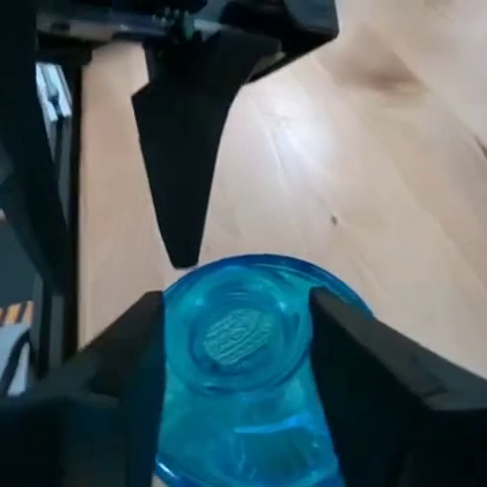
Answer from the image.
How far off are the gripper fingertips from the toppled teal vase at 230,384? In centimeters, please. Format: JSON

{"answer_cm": 1.7}

